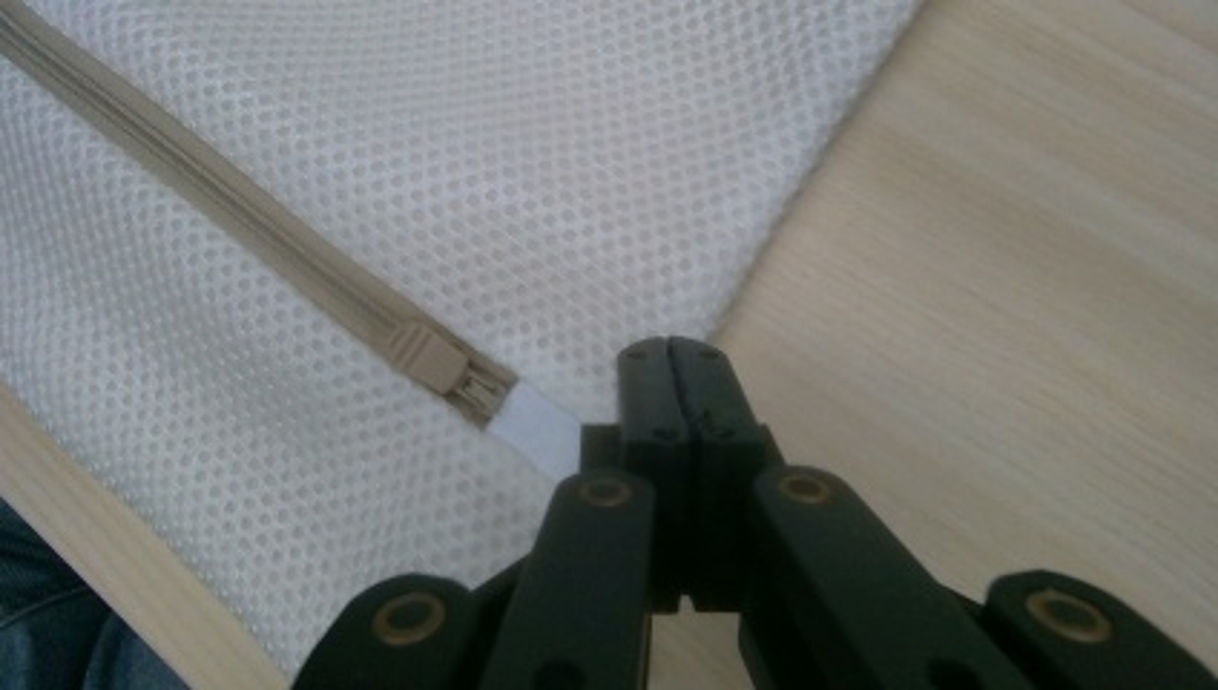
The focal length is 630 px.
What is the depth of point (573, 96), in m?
0.142
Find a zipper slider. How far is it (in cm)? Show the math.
Pixel: (423, 355)
Opposite edges: (391, 333), (500, 404)
Size in the image = √((500 - 391)² + (404 - 333)²) = 130 px
True size ≈ 2.9 cm
Distance from the camera = focal length × true size / size in the image = 630 × 2.9 / 130 = 14.1 cm
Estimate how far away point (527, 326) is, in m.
0.135
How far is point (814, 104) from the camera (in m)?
0.129
